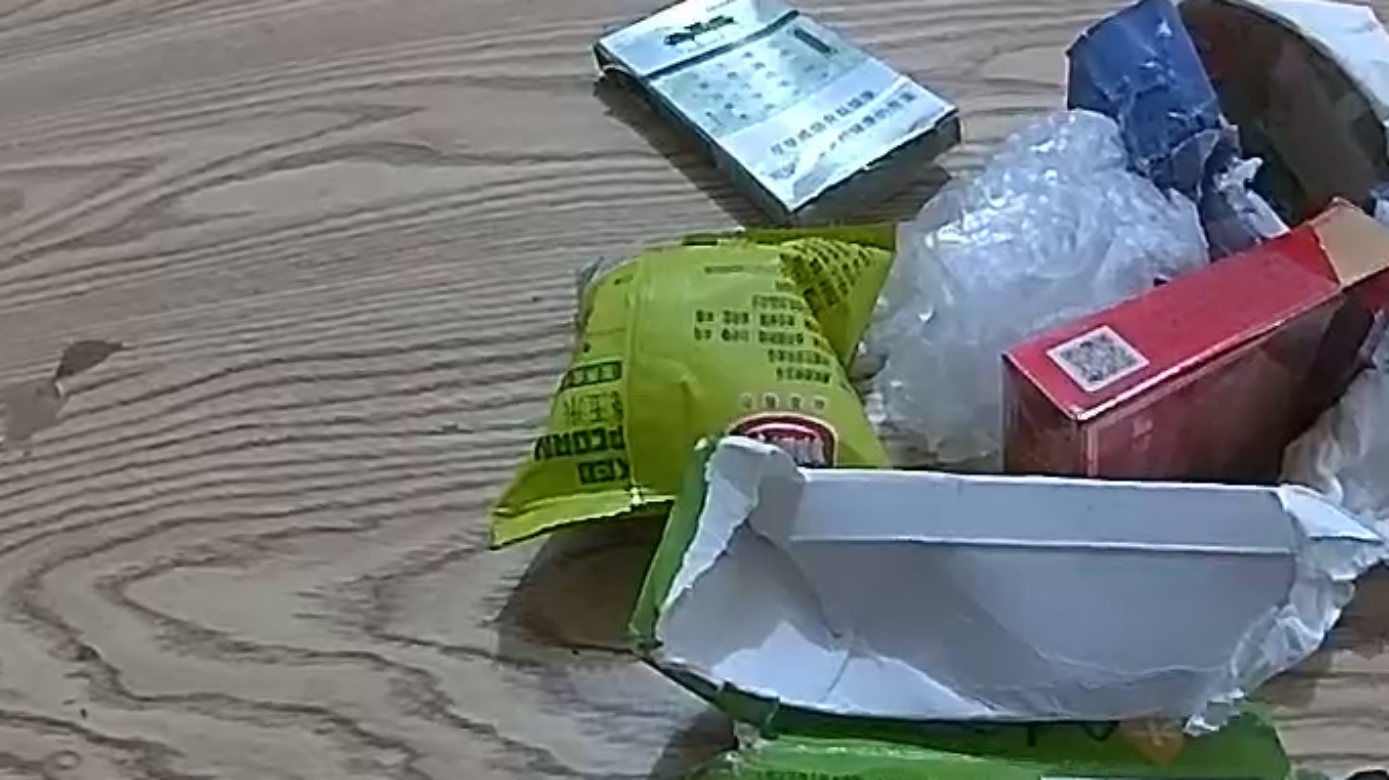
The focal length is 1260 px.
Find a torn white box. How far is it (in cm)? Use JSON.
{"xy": [986, 576], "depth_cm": 20.7}
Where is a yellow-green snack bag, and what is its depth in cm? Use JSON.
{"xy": [691, 359], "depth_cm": 24.0}
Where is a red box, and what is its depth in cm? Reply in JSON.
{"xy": [1201, 349], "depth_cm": 21.3}
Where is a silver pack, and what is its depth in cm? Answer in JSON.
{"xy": [775, 99], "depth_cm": 33.7}
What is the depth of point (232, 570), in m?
0.257
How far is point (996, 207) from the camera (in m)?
0.228
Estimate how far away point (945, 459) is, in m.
0.240
